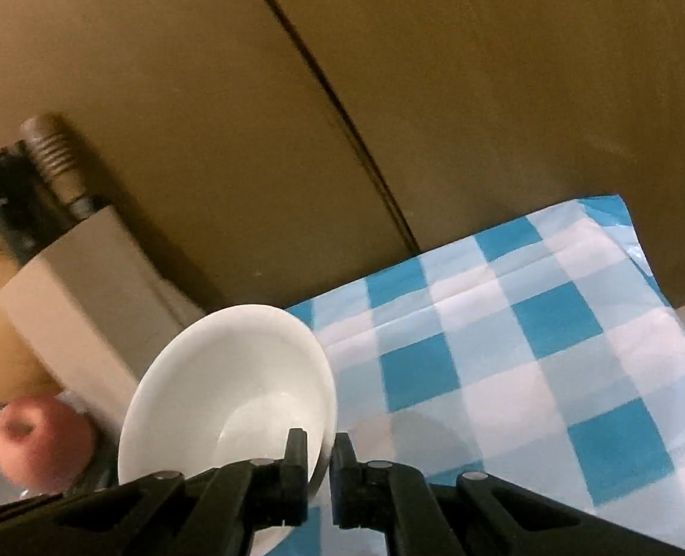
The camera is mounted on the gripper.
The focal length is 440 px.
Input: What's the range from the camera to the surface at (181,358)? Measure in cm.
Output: 19.2
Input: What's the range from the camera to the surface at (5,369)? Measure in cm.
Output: 28.4
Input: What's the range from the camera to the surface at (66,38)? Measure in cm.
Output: 26.8
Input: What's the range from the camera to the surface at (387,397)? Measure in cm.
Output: 31.2
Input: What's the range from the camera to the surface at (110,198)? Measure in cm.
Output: 35.9
